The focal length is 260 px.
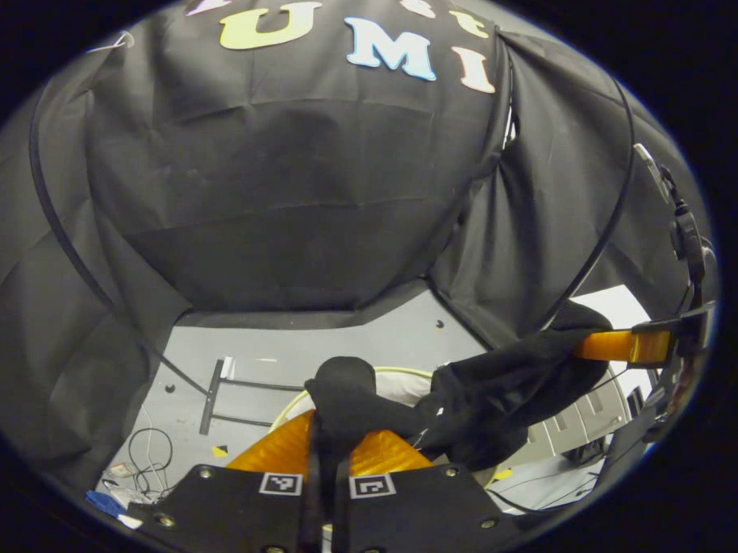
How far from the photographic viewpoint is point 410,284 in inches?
46.00

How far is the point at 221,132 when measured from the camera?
0.494m

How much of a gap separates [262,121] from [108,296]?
76.2 cm

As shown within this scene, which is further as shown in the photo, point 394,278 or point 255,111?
point 394,278

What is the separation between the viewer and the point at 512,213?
952mm

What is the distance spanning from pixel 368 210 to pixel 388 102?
0.401m

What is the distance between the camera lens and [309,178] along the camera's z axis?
2.163ft

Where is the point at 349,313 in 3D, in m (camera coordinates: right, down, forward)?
(-0.078, 0.172, 1.051)

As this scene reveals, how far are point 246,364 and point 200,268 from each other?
0.433 m

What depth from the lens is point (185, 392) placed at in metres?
0.661

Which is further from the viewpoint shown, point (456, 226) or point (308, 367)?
point (456, 226)

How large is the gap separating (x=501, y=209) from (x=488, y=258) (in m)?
0.252

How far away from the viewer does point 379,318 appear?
3.533 ft

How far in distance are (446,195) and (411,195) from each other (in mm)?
169

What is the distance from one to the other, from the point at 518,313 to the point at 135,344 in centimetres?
149.8

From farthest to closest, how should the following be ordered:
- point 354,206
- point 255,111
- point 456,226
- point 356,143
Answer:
point 456,226, point 354,206, point 356,143, point 255,111

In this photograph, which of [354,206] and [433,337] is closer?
[354,206]

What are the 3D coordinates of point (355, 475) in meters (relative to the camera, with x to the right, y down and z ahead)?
(-0.001, 0.087, 0.071)

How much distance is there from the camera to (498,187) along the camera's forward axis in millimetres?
960

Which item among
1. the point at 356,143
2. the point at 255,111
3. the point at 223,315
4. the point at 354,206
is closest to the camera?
the point at 255,111

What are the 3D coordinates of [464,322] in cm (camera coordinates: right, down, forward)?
(44.3, 23.1, 111.4)

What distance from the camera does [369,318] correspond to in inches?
41.87

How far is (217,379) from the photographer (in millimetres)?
734
